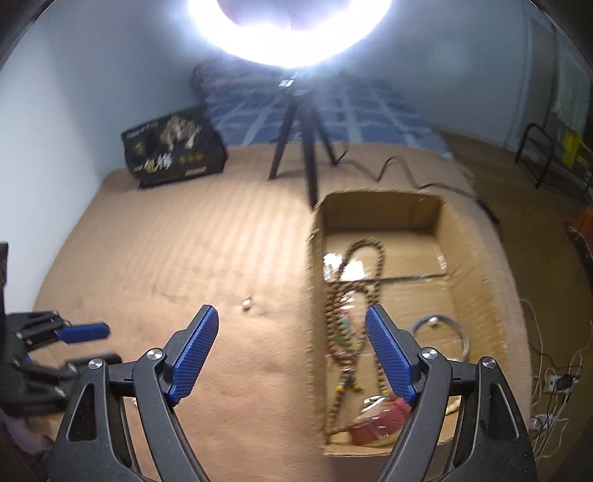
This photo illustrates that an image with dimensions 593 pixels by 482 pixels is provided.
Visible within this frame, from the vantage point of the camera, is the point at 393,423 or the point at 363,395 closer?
the point at 393,423

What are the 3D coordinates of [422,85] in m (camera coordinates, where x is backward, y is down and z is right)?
(-1.042, -1.067, 0.867)

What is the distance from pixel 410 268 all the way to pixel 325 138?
0.830ft

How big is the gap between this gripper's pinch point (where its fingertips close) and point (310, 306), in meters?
0.051

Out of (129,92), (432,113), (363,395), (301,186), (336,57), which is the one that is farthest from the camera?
(432,113)

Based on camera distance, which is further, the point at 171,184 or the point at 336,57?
the point at 336,57

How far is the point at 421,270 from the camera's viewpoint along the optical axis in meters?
0.244

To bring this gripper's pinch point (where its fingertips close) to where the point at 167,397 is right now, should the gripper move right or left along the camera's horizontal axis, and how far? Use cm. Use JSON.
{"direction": "left", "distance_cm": 4.2}

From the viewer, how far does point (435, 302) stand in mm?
218

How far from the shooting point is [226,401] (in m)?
0.185

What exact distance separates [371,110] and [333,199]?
61.0cm

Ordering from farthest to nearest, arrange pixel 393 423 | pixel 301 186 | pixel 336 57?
pixel 336 57 > pixel 301 186 > pixel 393 423

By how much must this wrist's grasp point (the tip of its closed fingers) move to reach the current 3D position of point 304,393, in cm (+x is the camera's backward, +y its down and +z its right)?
(-5.7, 10.4, 1.1)

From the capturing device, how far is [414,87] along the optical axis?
3.519 ft

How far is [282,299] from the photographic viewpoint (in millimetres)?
254

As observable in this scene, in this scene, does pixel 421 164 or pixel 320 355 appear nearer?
pixel 320 355

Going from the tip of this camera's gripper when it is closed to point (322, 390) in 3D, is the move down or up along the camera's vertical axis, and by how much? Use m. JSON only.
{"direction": "down", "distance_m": 0.086}

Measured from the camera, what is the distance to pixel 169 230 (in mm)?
352

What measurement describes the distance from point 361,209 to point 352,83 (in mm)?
1090

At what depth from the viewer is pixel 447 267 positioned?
0.233m

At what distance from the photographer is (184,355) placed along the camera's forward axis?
0.073 meters

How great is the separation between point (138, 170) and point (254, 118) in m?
0.424

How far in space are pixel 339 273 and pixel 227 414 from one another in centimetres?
19.7

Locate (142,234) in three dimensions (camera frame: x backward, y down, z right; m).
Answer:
(-0.357, -0.022, -0.276)

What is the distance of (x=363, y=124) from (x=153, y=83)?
826mm

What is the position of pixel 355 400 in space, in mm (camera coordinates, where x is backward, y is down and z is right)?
(-170, 142, 58)

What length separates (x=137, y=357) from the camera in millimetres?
216
